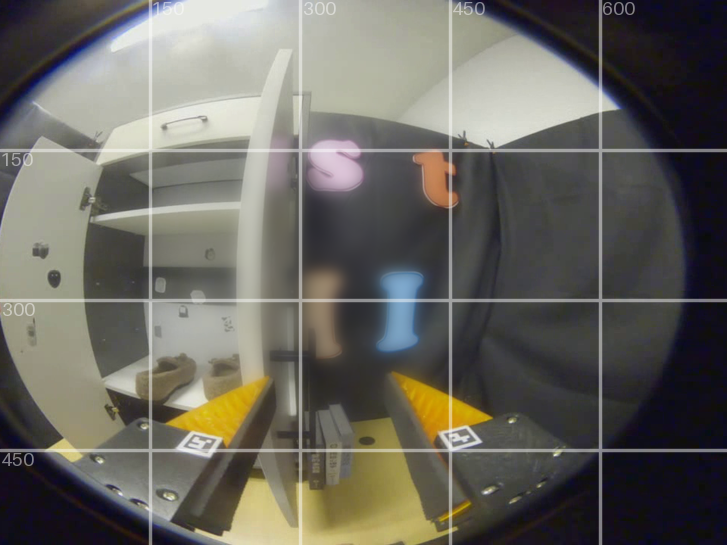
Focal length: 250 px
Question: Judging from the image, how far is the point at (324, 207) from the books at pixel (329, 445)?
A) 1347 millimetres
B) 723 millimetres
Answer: B) 723 millimetres

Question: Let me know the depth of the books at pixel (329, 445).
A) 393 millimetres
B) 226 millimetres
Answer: A) 393 millimetres

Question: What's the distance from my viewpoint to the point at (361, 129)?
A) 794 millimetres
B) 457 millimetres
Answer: A) 794 millimetres

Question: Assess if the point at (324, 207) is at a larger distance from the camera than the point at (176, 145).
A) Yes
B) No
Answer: A) Yes

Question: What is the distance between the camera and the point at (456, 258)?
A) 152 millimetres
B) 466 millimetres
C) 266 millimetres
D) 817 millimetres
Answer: D) 817 millimetres

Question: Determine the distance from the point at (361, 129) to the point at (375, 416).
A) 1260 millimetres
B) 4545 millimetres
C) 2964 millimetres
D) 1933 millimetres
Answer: A) 1260 millimetres

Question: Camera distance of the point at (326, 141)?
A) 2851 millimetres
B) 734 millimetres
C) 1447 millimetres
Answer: B) 734 millimetres

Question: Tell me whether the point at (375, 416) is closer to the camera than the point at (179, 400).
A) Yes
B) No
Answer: B) No

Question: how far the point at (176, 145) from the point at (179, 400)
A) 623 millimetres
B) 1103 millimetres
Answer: A) 623 millimetres

